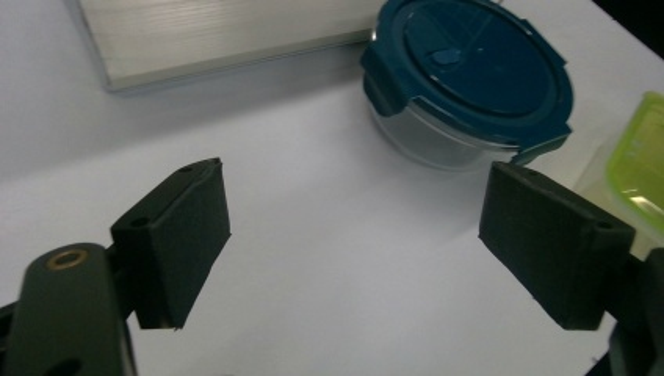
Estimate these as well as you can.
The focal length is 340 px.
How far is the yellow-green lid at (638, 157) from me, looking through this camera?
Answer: 0.247 meters
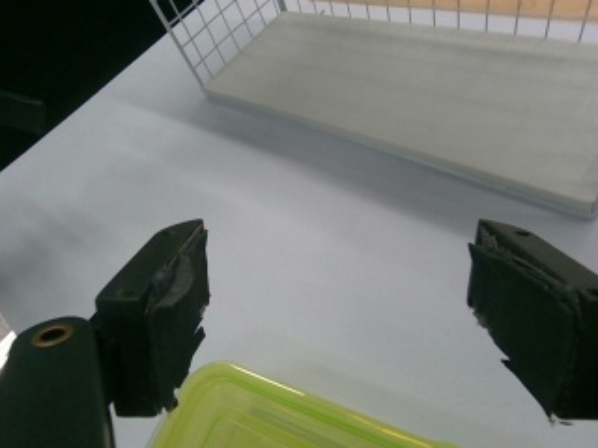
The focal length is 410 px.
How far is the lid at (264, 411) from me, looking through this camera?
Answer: 0.239 meters
